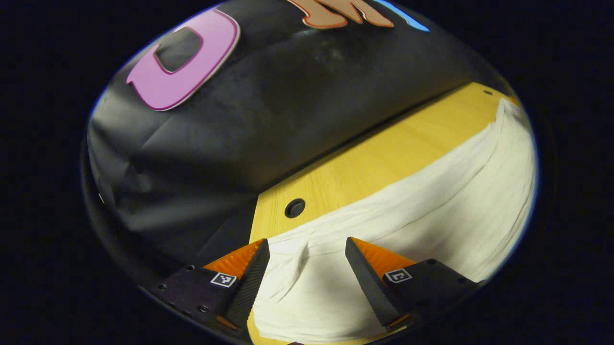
farther one between the yellow wood desk located at (365, 167) and the white trousers located at (431, 206): yellow wood desk
the spot at (211, 146) minus the spot at (434, 157) depth (cm): 7
closest between the spot at (348, 184) and the spot at (328, 247): spot at (328, 247)
camera range to the black wall located at (268, 120) (cm): 27
nearest to cam (the spot at (253, 251)|the spot at (211, 205)): spot at (253, 251)
